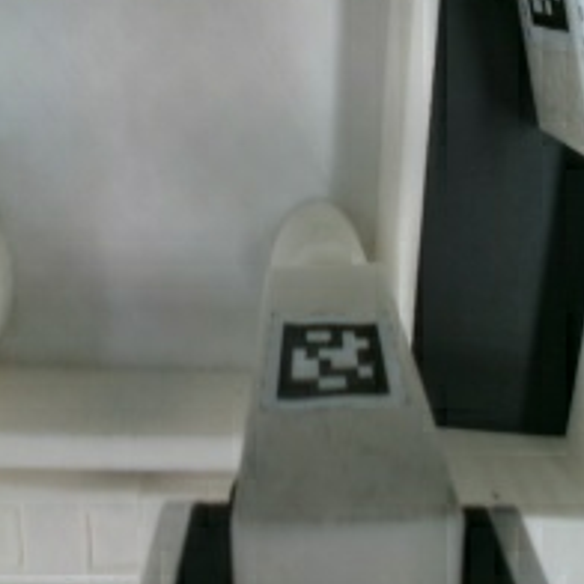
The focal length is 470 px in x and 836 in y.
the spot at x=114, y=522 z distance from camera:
15 cm
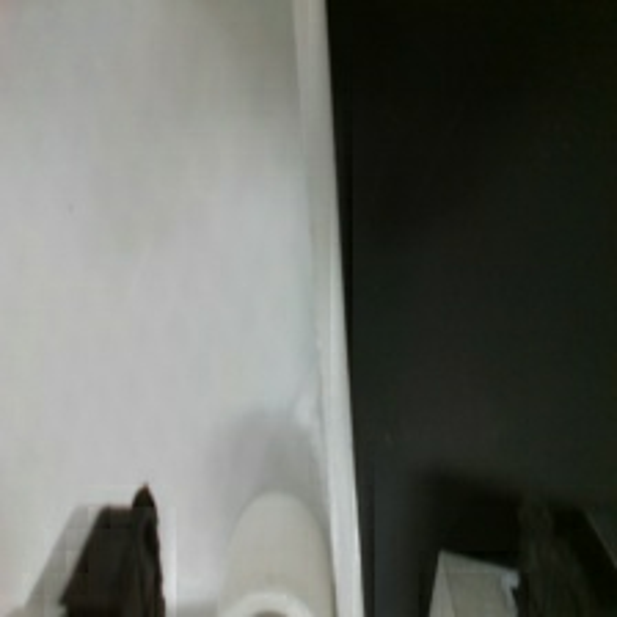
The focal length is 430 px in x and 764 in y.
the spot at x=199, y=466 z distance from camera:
14 cm
